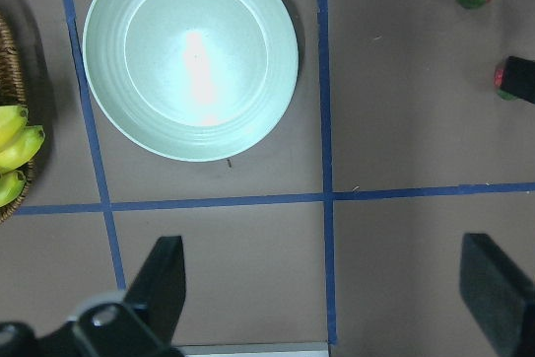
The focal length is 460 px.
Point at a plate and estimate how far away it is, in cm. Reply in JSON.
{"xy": [189, 46], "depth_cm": 43.6}
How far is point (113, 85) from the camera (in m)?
0.438
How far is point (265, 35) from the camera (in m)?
0.427
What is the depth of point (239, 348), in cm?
55.0
